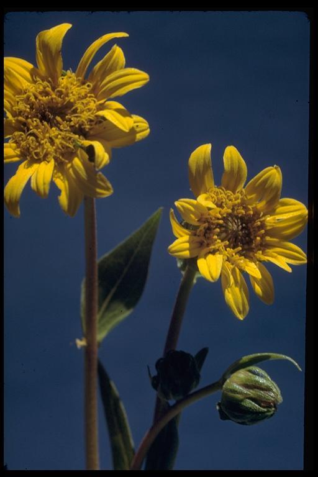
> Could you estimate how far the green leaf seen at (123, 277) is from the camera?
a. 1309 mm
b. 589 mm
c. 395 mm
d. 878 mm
c
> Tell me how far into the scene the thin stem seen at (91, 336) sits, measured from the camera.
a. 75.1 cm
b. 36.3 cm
b
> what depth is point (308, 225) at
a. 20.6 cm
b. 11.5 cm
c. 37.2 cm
c
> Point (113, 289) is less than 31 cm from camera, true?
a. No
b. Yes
a
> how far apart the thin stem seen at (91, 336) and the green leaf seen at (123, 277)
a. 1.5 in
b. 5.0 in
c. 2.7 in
a
